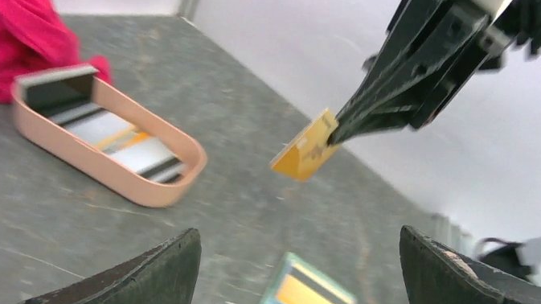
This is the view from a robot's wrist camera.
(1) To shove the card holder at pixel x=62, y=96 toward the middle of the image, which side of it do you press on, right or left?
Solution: left
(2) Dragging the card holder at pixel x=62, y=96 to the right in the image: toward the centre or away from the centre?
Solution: toward the centre
